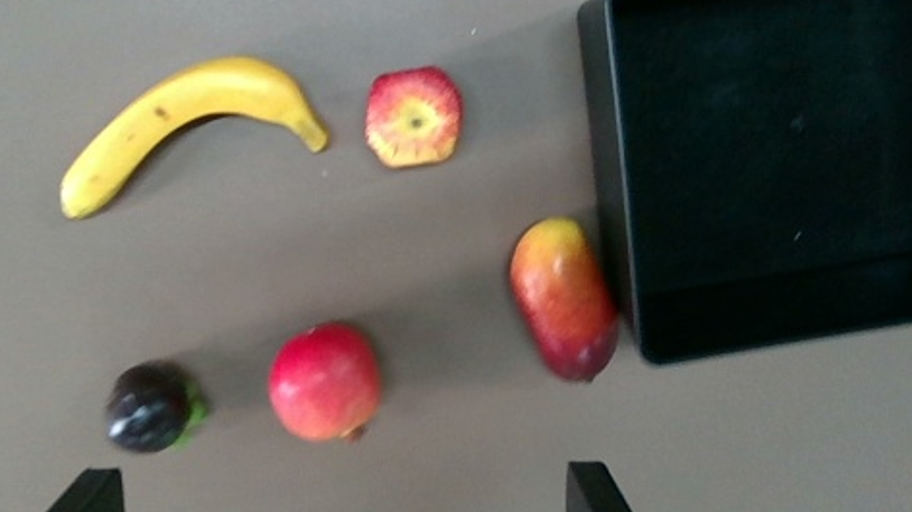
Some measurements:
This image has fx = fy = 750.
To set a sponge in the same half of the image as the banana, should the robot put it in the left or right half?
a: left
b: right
a: left
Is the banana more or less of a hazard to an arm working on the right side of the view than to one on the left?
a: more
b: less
b: less
